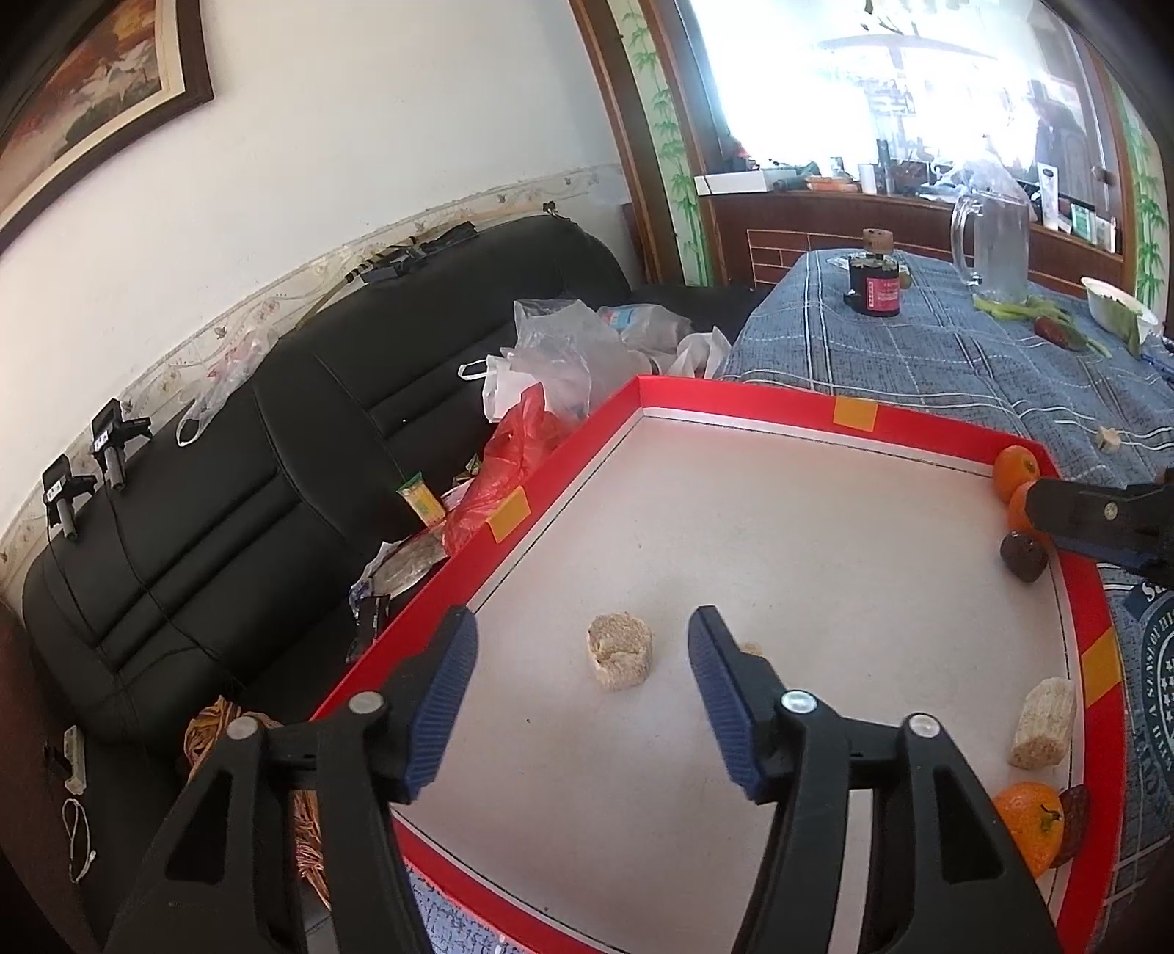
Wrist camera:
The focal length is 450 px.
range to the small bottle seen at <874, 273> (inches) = 13.4
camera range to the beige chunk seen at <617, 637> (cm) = 14.1
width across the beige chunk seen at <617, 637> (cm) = 2.0
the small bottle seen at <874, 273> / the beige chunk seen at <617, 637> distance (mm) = 434
